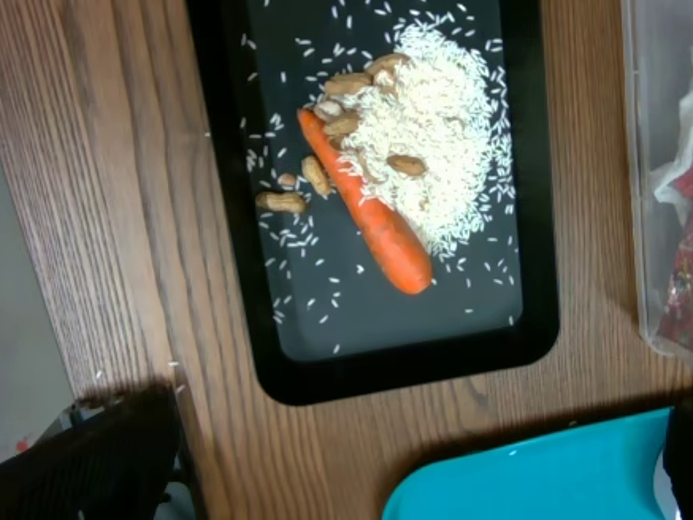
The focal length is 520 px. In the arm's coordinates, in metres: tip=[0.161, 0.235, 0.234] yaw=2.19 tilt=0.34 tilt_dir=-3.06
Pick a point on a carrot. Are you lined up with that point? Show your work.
Carrot: at (398, 252)
Spot straight below the gripper: (353, 228)
Gap right in the image ~ 0.026 m
Gap up in the image ~ -0.012 m
Image right, in the arm's axes = (cos(yaw), sin(yaw)) = (cos(2.19), sin(2.19)) = (-0.580, 0.814)
Image up, in the arm's axes = (-sin(yaw), cos(yaw)) = (-0.814, -0.580)
Move = gap right * image right + gap up * image up = 0.026 * (-0.580, 0.814) + (-0.012) * (-0.814, -0.580) = (-0.005, 0.028) m
Target = tip + move = (0.161, 0.235) + (-0.005, 0.028) = (0.156, 0.263) m
Length of the move = sqrt((-0.005)**2 + 0.028**2) = 0.028 m
Lined up (within 0.02 m)? 0.028 >= 0.02, so no
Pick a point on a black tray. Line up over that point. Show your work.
Black tray: at (479, 324)
Spot straight below the gripper: (353, 228)
Gap right in the image ~ 0.085 m
Gap up in the image ~ -0.068 m
Image right, in the arm's axes = (cos(yaw), sin(yaw)) = (cos(2.19), sin(2.19)) = (-0.580, 0.814)
Image up, in the arm's axes = (-sin(yaw), cos(yaw)) = (-0.814, -0.580)
Move = gap right * image right + gap up * image up = 0.085 * (-0.580, 0.814) + (-0.068) * (-0.814, -0.580) = (0.006, 0.109) m
Target = tip + move = (0.161, 0.235) + (0.006, 0.109) = (0.167, 0.344) m
Length of the move = sqrt(0.006**2 + 0.109**2) = 0.109 m
Lined up to begin with (within 0.02 m)? 0.109 >= 0.02, so no
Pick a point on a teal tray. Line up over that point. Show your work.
Teal tray: at (574, 473)
Spot straight below the gripper: (353, 228)
Gap right in the image ~ 0.165 m
Gap up in the image ~ -0.192 m
Image right, in the arm's axes = (cos(yaw), sin(yaw)) = (cos(2.19), sin(2.19)) = (-0.580, 0.814)
Image up, in the arm's axes = (-sin(yaw), cos(yaw)) = (-0.814, -0.580)
Move = gap right * image right + gap up * image up = 0.165 * (-0.580, 0.814) + (-0.192) * (-0.814, -0.580) = (0.061, 0.246) m
Target = tip + move = (0.161, 0.235) + (0.061, 0.246) = (0.222, 0.481) m
Length of the move = sqrt(0.061**2 + 0.246**2) = 0.253 m
Lined up to begin with (within 0.02 m)? 0.253 >= 0.02, so no
